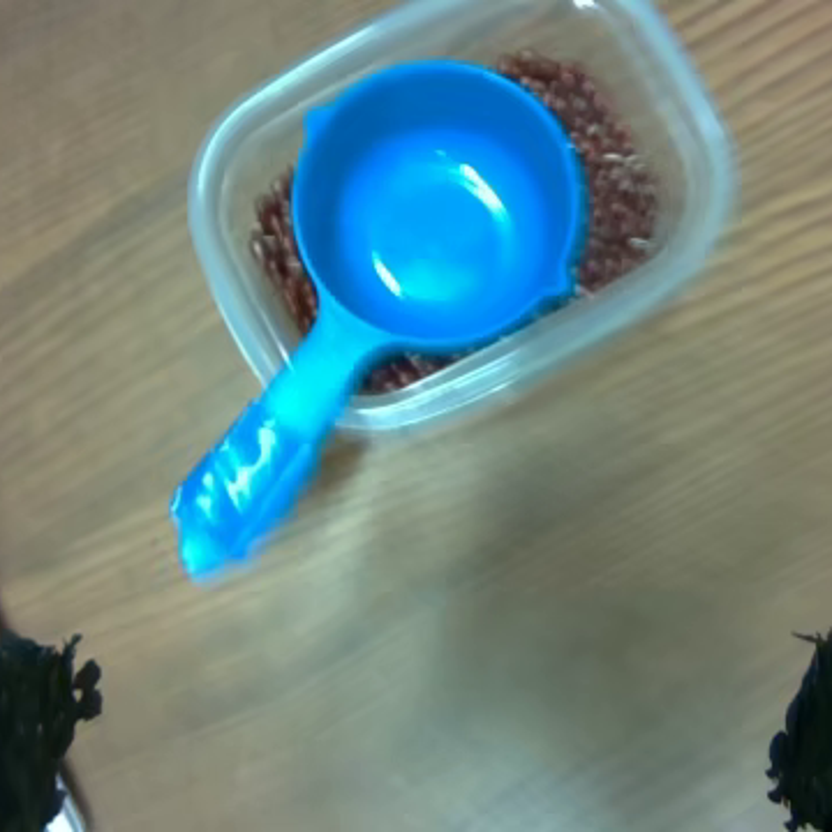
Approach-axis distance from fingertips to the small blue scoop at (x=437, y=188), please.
The fingertips would draw even with the small blue scoop at (x=437, y=188) after a forward move of 192 mm.

